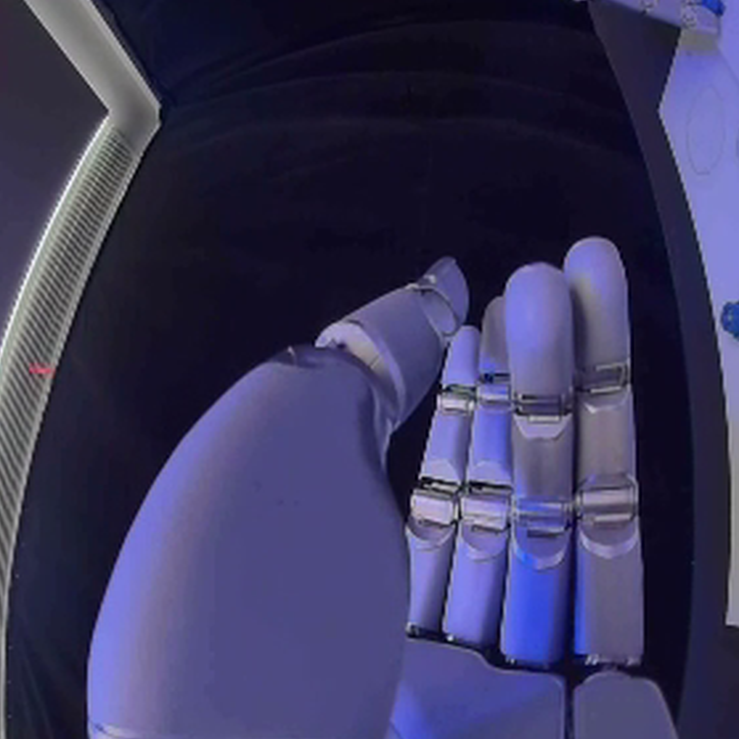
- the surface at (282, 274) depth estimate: 78.2 cm
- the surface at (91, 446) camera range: 83.4 cm
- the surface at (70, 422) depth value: 90.5 cm
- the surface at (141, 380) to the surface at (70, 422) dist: 37.0 cm
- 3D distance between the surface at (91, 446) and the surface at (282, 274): 68.3 cm
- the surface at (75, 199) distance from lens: 111.7 cm
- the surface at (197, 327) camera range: 82.4 cm
